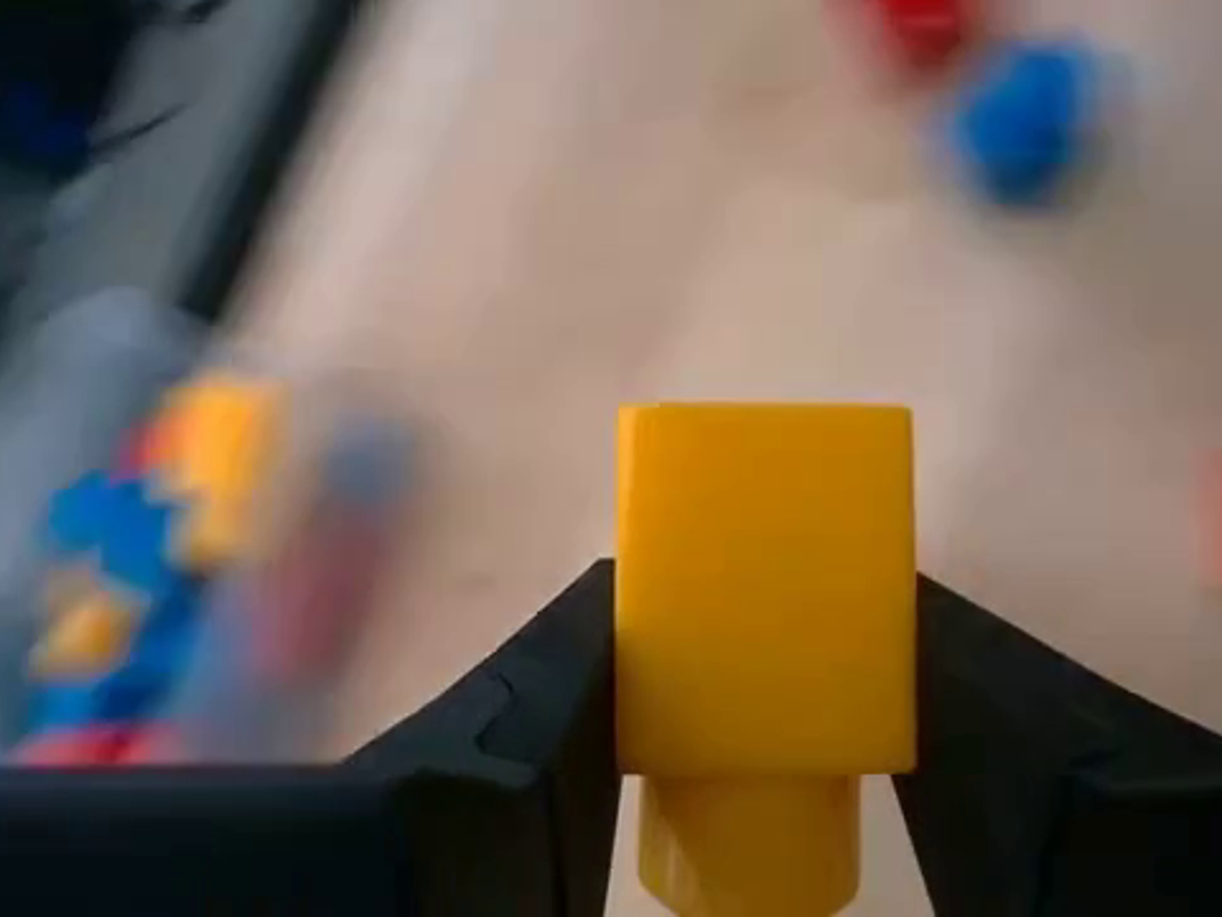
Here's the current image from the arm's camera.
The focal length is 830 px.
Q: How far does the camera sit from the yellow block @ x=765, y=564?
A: 3.3 in.
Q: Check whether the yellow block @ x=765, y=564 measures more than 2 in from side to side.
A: Nope.
